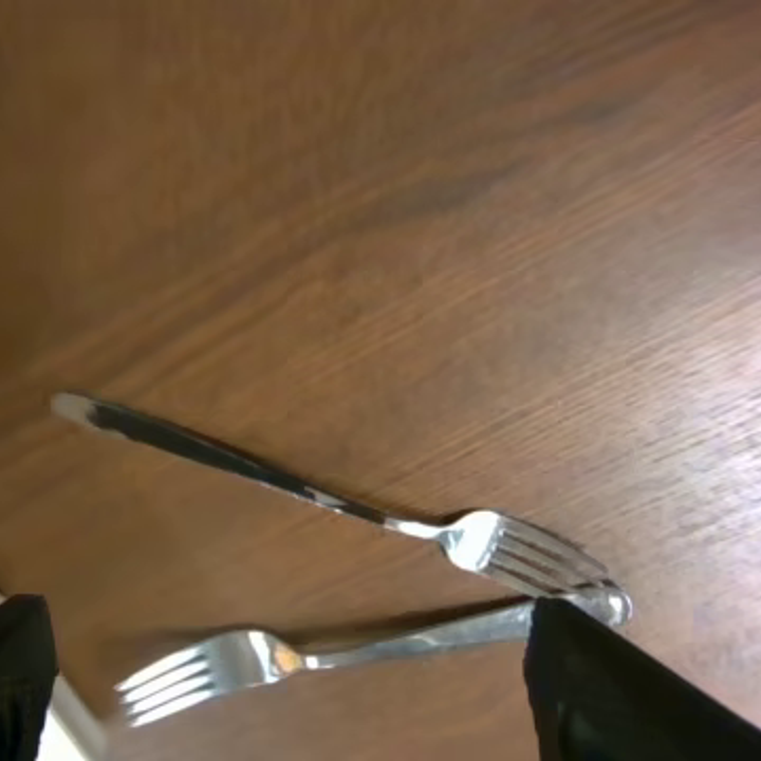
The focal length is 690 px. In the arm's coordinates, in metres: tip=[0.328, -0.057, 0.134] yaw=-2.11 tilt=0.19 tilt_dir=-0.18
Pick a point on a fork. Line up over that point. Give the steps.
Fork: at (502, 548)
Where the gripper would land: (312, 373)
Offset right in the picture ≈ 0.069 m
Offset up in the picture ≈ -0.063 m
Picture right, in the arm's axes = (cos(yaw), sin(yaw)) = (cos(-2.11), sin(-2.11)) = (-0.513, -0.858)
Picture up, in the arm's axes = (-sin(yaw), cos(yaw)) = (0.858, -0.513)
Move = offset right · picture right + offset up · picture up = 0.069 · (-0.513, -0.858) + (-0.063) · (0.858, -0.513) = (-0.089, -0.027) m
Target = tip + move = (0.328, -0.057) + (-0.089, -0.027) = (0.239, -0.084) m
Length of the move = √((-0.089)² + (-0.027)²) = 0.093 m
Lined up to begin with (within 0.02 m)? 0.093 ≥ 0.02, so no
